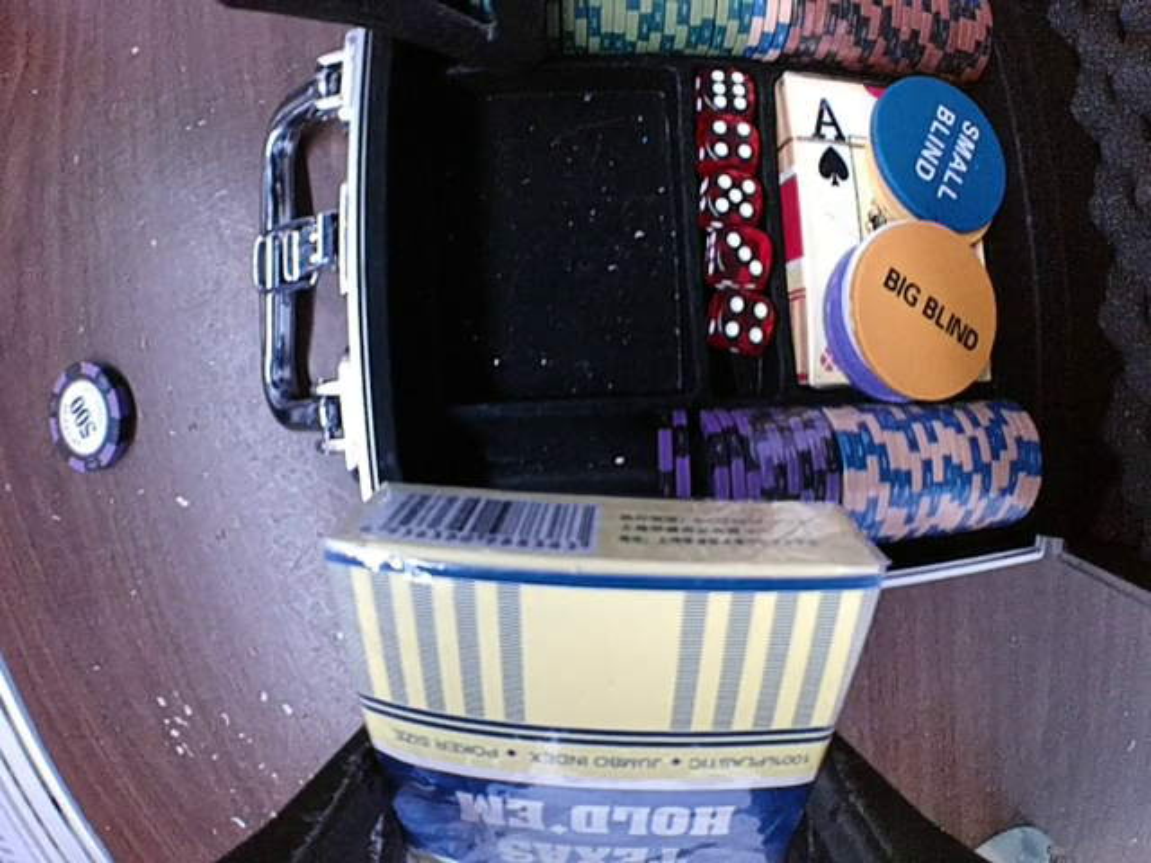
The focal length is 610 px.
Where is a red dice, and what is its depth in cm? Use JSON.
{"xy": [741, 315], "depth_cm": 15.8}
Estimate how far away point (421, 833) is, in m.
0.072
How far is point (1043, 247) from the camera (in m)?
0.139
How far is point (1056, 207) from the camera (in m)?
0.136
